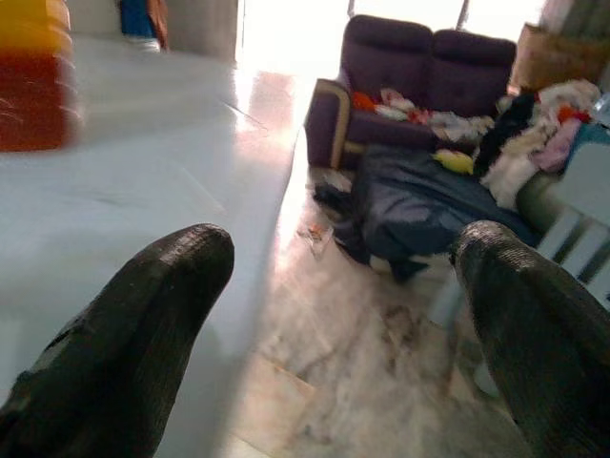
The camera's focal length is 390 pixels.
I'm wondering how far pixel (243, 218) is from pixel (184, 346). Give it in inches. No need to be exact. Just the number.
6

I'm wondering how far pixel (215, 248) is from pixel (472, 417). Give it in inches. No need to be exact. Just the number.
39

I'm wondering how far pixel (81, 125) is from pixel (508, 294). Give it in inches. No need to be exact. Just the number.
13

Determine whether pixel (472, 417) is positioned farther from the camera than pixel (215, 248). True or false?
True.

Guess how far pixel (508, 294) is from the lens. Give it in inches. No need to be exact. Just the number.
3

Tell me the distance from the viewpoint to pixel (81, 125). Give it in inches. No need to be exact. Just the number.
12

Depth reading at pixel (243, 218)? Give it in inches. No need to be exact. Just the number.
8

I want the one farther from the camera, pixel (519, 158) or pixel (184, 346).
pixel (519, 158)

